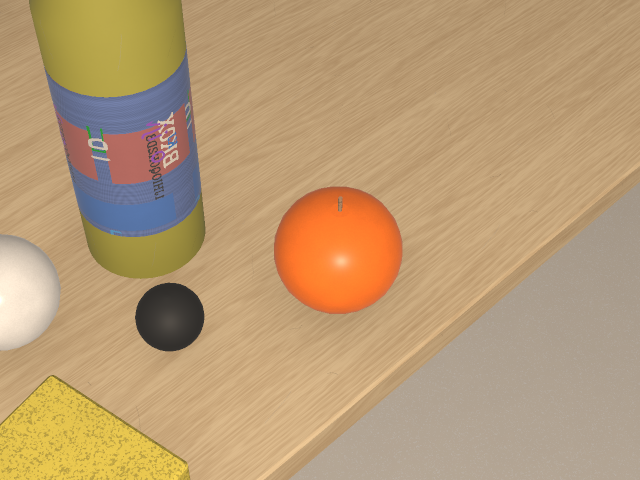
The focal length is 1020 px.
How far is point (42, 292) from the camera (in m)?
0.568
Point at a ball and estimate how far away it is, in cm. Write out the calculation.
Location: (169, 317)
Edges: (135, 317), (204, 317)
Size in the image = 204 − 135 = 69 px
Physical size ≈ 3.9 cm
Depth = focal length × physical size / size in the image = 1020 × 3.9 / 69 = 57.7 cm
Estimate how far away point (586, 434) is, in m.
1.529
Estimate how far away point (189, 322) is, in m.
0.578
